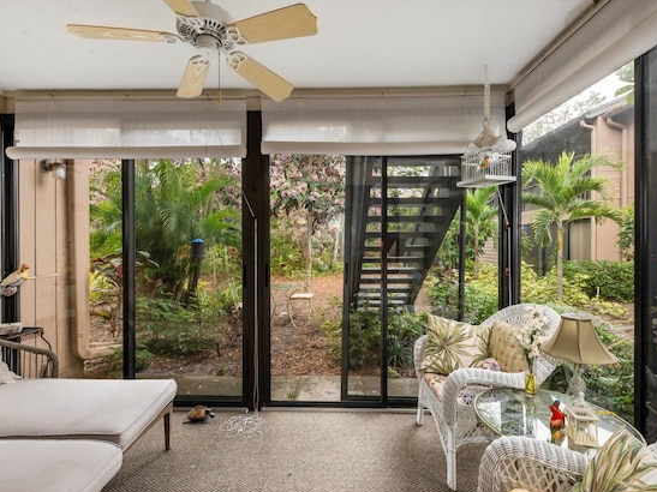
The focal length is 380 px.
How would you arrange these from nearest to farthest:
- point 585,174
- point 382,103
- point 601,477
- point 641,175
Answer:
point 601,477 → point 641,175 → point 585,174 → point 382,103

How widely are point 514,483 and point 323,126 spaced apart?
8.07ft

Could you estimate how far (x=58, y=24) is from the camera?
208 cm

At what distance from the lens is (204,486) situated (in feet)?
6.76

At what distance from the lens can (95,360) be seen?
10.7 feet

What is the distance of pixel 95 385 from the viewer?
2.25 m

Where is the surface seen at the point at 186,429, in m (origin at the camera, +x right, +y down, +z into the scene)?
(-1.02, 1.32, 2.71)

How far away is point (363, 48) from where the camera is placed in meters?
2.34

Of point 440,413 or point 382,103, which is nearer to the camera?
point 440,413

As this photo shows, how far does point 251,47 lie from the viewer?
92.6 inches

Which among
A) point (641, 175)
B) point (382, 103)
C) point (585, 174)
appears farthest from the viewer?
point (382, 103)

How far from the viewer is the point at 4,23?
2.06 meters

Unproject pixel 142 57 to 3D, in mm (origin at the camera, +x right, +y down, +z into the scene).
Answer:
(-1206, -1225, 2427)

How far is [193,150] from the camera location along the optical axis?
291cm

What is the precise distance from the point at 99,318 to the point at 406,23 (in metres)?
3.26

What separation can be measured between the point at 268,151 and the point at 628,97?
2.18 m

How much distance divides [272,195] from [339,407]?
5.96 ft

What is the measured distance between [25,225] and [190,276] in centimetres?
149

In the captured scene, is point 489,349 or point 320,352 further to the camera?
point 320,352

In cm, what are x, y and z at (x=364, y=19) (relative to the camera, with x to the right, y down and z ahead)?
(19, -123, 204)

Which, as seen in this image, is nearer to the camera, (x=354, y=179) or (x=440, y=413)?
(x=440, y=413)

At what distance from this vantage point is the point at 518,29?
216 centimetres

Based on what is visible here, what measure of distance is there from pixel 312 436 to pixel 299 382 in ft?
2.00
